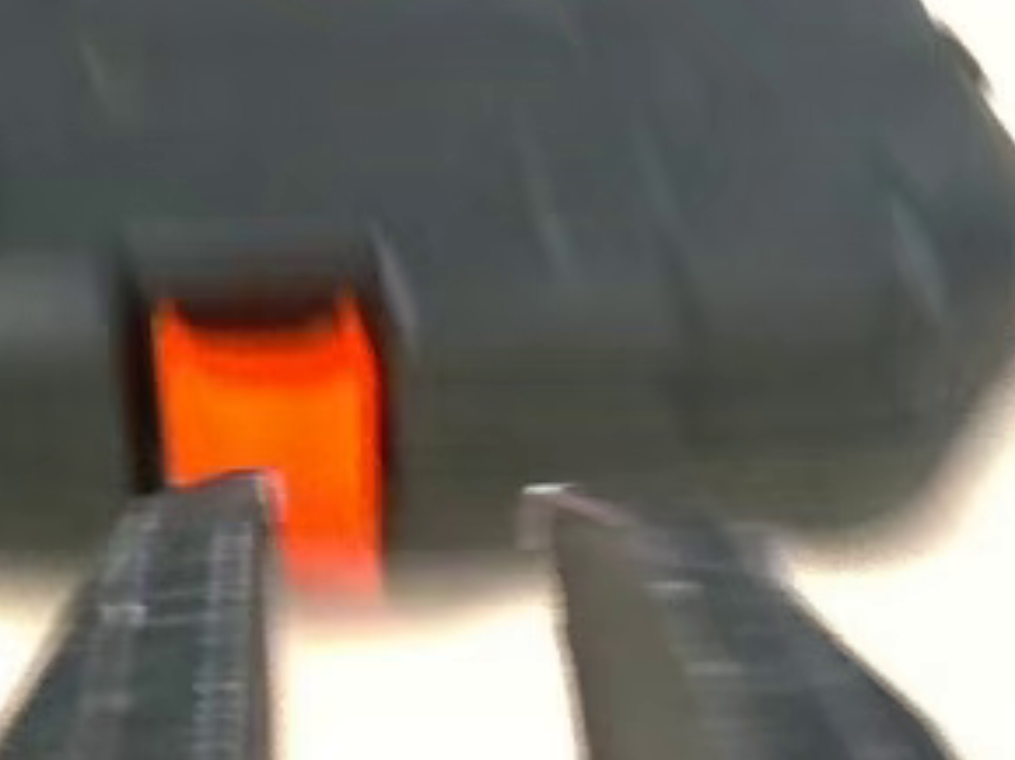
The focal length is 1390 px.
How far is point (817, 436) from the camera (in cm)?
20.6
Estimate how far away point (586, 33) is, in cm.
23.5
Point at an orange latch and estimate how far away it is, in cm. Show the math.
Position in the image: (281, 397)
Edges: (163, 450), (380, 442)
Apparent size = sqrt((380 - 163)**2 + (450 - 442)**2) = 217 px
Physical size ~ 3.1 cm
Distance = focal length * physical size / apparent size = 1390 * 3.1 / 217 = 19.9 cm
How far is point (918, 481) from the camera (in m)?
0.217
